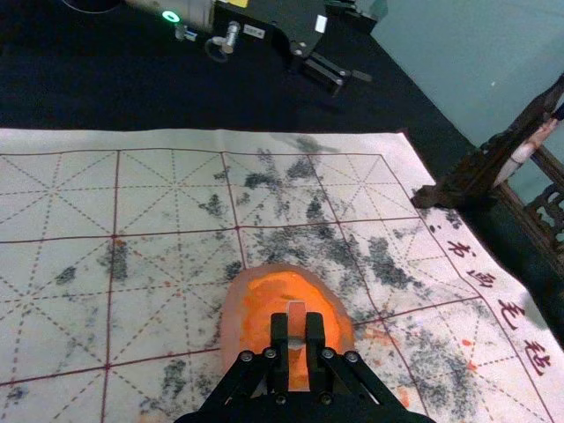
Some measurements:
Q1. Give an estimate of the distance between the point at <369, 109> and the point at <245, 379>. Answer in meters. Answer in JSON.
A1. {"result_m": 0.444}

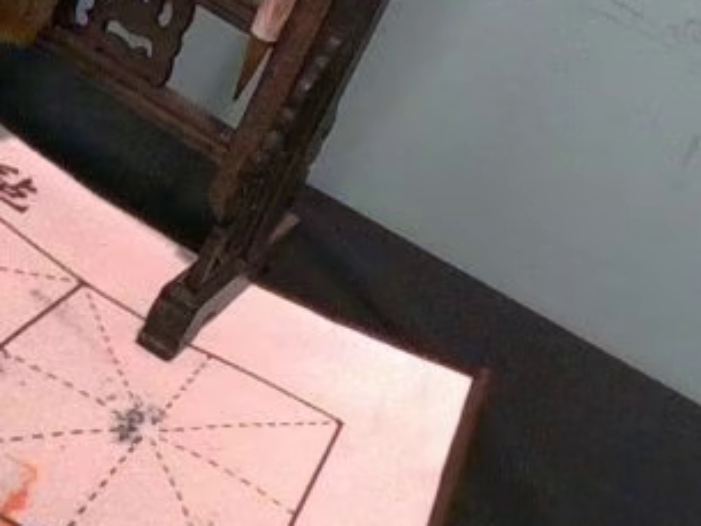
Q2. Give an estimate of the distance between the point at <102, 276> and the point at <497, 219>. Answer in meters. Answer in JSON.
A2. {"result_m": 0.202}

